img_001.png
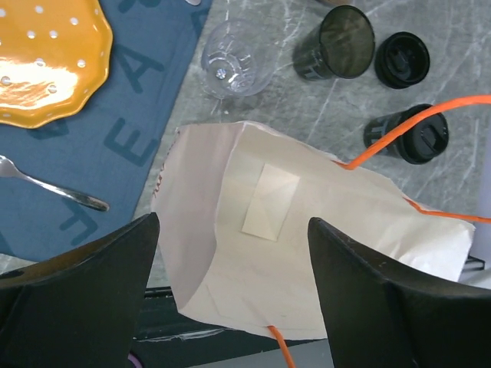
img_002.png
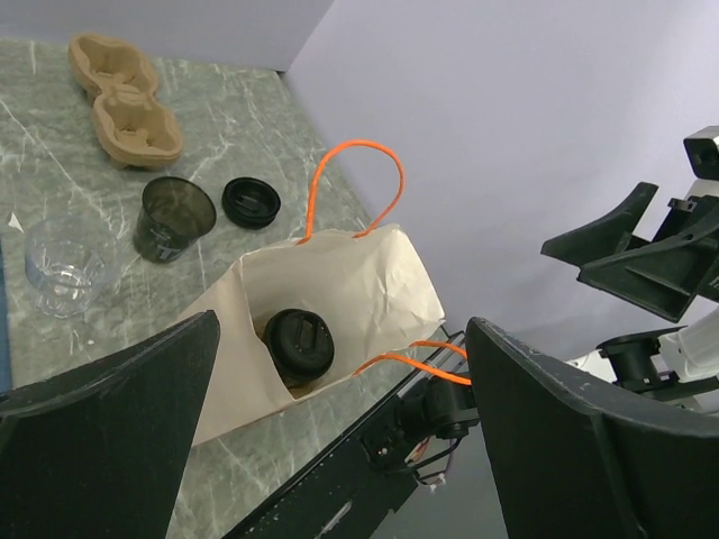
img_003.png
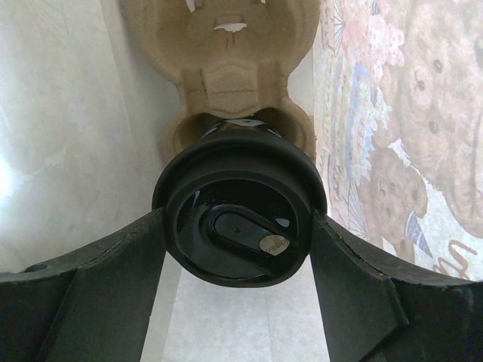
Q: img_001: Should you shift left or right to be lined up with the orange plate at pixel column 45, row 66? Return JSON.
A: {"estimate": "left"}
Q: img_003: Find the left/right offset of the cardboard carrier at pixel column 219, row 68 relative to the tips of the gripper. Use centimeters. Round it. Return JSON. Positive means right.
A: {"right_cm": -1}
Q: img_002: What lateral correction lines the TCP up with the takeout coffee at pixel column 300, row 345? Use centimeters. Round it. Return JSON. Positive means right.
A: {"right_cm": -6}
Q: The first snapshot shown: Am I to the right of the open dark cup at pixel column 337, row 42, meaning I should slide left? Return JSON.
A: {"estimate": false}
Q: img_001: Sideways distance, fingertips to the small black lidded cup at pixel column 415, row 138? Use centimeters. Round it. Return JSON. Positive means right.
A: {"right_cm": 24}
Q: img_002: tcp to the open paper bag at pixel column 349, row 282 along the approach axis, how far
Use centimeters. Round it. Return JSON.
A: {"estimate_cm": 24}
